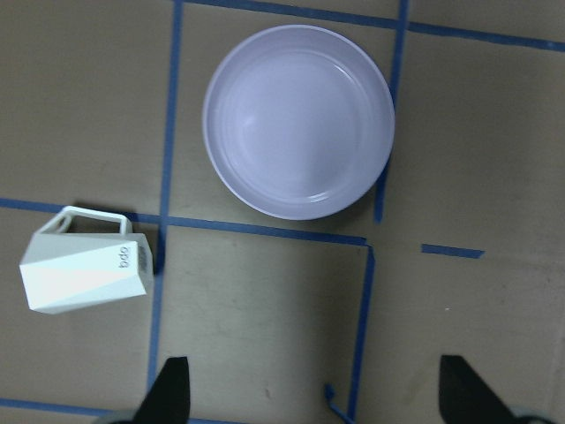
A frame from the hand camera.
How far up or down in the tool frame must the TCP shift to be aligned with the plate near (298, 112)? up by 13.7 cm
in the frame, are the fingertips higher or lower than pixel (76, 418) higher
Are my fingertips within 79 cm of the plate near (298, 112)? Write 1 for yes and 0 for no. 1
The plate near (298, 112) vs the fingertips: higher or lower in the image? higher
